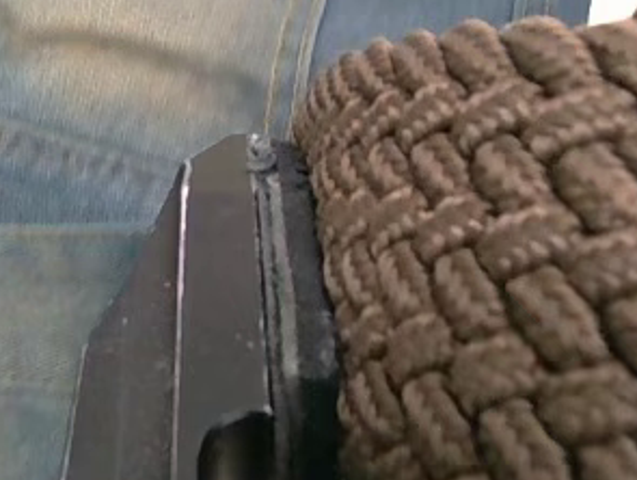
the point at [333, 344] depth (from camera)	2.5 inches.
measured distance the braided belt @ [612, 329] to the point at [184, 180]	1.5 inches.
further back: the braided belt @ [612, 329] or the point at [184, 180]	The point at [184, 180].
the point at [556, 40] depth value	2.5 inches.
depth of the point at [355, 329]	2.4 inches.
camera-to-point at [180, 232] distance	2.8 inches.
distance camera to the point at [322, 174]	2.8 inches.
